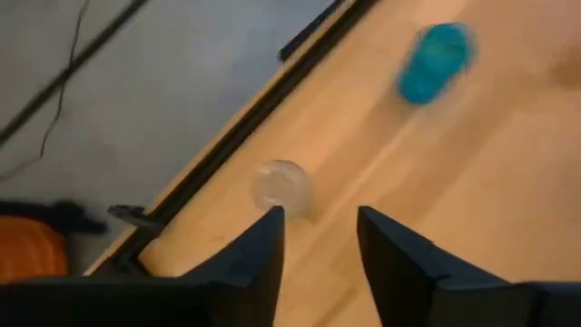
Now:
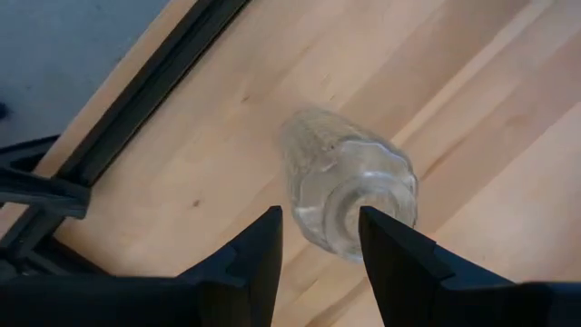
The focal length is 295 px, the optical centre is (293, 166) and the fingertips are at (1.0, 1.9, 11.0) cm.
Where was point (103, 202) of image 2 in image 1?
[168, 235]
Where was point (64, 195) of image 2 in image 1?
[154, 221]
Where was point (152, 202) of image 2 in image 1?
[194, 236]
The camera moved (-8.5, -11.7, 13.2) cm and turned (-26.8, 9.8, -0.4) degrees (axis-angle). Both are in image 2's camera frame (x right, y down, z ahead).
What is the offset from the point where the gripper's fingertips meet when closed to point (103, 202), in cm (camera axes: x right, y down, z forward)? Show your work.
In image 1: (168, 235)
Lens distortion: small
With the camera's turn undone = (168, 235) rotated by (26.8, -9.8, 0.4) degrees = (102, 93)
Shift in y = 93 − 202 = -109 px
Pixels from centre = 93 − 166 = -73 px
Depth = (focal length × move down − pixels from centre × move ahead) ÷ shift = (295 × (-11.7) − (-73) × 13.2) ÷ (-109) = (-3451.5 − (-963.6)) ÷ (-109) = -2487.9 ÷ (-109) = 22.8 cm
Right of the camera ≈ -14.9 cm
Down from the camera ≈ 2.8 cm
From the fingertips = (right, down, depth) − fingertips = (-14.9, 2.8, 22.8) − (1.0, 1.9, 11.0) = (-15.9, 0.9, 11.8) cm
If I closed now, would that point be between the fingertips? no
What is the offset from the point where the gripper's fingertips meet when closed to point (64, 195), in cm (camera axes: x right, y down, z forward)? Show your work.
In image 1: (154, 221)
Lens distortion: small
With the camera's turn undone = (154, 221) rotated by (26.8, -9.8, 0.4) degrees = (81, 77)
Shift in y = 77 − 195 = -118 px
Pixels from centre = 77 − 166 = -89 px
Depth = (focal length × move down − pixels from centre × move ahead) ÷ shift = (295 × (-11.7) − (-89) × 13.2) ÷ (-118) = (-3451.5 − (-1174.8)) ÷ (-118) = -2276.7 ÷ (-118) = 19.3 cm
Right of the camera ≈ -15.2 cm
Down from the camera ≈ 1.9 cm
From the fingertips = (right, down, depth) − fingertips = (-15.2, 1.9, 19.3) − (1.0, 1.9, 11.0) = (-16.2, 0.0, 8.3) cm
If I closed now, would that point be between the fingertips? no
